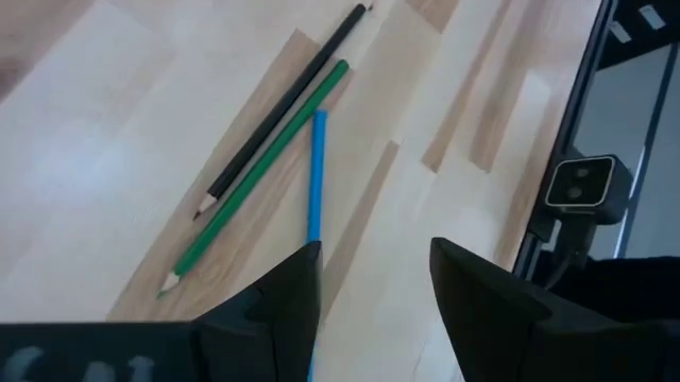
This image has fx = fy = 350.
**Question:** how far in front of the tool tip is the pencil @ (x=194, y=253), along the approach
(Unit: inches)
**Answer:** The remaining forward travel before the fingers are even with the pencil @ (x=194, y=253) is 2.4 inches.

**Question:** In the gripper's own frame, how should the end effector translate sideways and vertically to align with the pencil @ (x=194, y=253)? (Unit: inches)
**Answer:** In the gripper frame, pointing the fingers straight at the pencil @ (x=194, y=253) calls for a shift of 3.5 inches to the left and 1.4 inches down.

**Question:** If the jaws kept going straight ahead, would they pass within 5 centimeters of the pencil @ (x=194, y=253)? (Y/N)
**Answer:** N.

